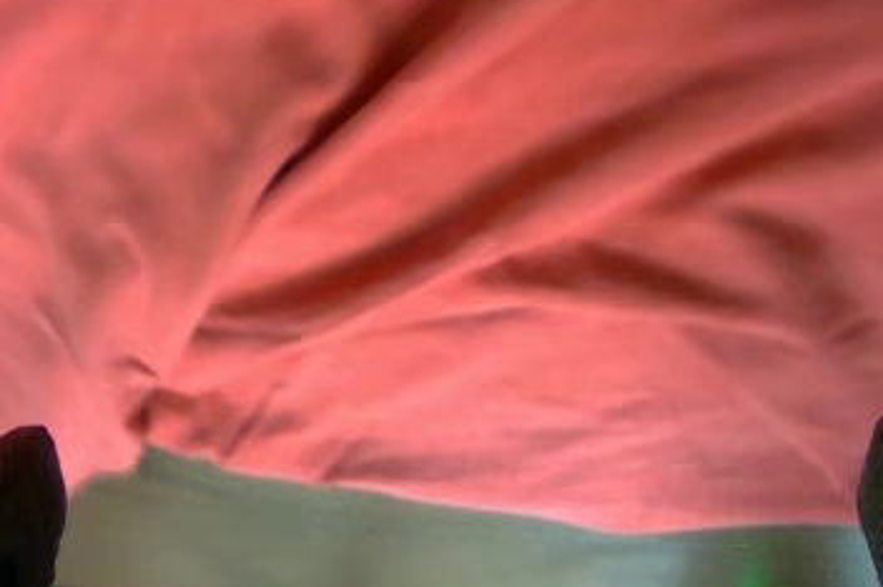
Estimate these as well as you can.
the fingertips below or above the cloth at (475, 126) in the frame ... below
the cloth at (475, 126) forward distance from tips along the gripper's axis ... 128 mm
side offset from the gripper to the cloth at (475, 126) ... 5 mm right
